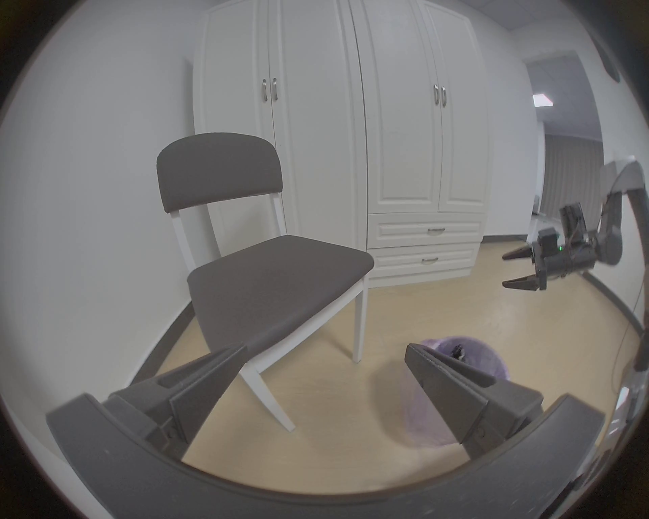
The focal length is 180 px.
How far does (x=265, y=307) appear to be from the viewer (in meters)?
0.270

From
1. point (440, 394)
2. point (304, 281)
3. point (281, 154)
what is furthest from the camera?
point (281, 154)

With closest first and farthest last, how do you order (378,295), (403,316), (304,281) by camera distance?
(304,281)
(403,316)
(378,295)

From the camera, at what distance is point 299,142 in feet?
2.199

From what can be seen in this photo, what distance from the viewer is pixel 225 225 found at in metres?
0.808

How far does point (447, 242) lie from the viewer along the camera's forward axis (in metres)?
0.887

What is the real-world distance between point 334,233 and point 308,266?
0.503 metres

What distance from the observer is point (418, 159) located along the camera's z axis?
0.705m

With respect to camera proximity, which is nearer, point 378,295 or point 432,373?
point 432,373

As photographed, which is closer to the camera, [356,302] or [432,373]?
[432,373]

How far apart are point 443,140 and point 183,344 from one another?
163.0 centimetres

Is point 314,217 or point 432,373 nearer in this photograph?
point 432,373

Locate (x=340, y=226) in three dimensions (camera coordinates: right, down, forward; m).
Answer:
(0.081, -0.163, 0.847)

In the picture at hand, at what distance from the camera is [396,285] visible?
1.032 m

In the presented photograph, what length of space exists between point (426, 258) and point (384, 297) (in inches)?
13.36

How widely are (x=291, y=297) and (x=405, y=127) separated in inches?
34.28

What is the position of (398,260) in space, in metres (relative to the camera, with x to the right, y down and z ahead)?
(0.420, -0.001, 0.939)

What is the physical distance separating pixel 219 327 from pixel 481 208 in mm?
1301

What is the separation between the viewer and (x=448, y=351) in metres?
0.372

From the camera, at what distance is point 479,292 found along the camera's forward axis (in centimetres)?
85.9

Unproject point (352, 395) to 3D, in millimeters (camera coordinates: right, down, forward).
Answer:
(95, 448, 485)

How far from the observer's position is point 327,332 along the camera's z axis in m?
0.752

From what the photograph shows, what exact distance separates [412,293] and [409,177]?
0.637 metres
